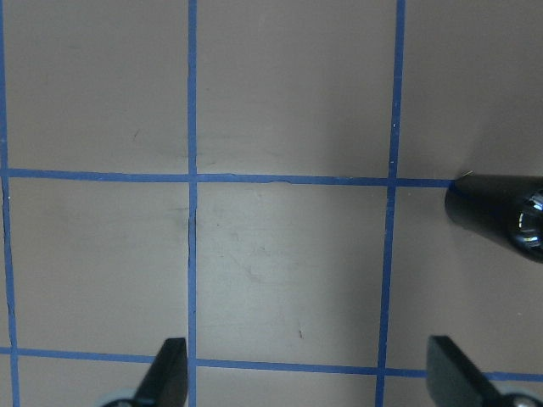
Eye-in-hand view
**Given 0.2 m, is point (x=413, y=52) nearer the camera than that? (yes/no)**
no

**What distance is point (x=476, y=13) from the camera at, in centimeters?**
44.6 cm

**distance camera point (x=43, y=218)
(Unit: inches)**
19.7 in

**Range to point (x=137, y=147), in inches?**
19.0 in

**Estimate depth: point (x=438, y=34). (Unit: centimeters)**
45.0 cm

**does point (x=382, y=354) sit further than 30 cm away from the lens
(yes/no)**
yes

